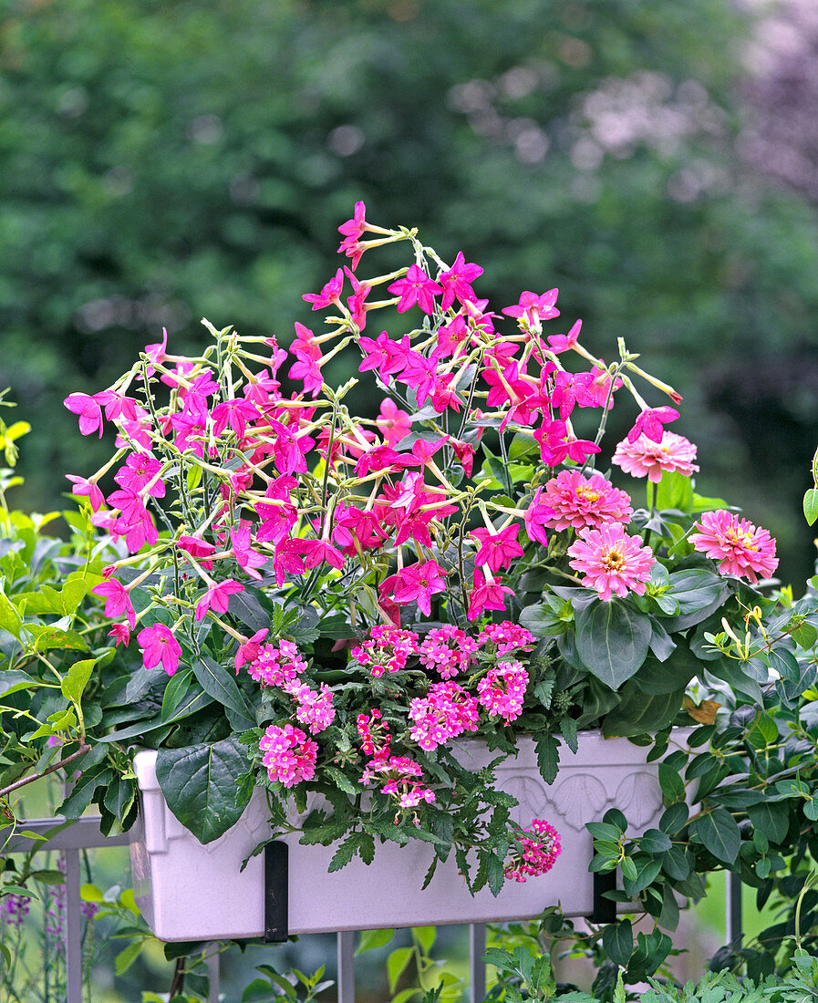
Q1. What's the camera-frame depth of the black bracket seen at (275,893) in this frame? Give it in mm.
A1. Roughly 1411 mm from the viewpoint.

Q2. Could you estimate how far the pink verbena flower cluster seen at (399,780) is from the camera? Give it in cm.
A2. 135.8 cm or so.

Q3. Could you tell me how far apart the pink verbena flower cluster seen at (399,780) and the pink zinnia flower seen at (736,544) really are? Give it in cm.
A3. I'd say 38.7 cm.

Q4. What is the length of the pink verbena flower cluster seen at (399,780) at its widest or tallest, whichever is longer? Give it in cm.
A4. Best guess, 6.8 cm.

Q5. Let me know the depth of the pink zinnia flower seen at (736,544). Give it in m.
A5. Looks like 1.398 m.

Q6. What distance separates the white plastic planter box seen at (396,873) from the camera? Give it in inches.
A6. I'd estimate 57.1 in.

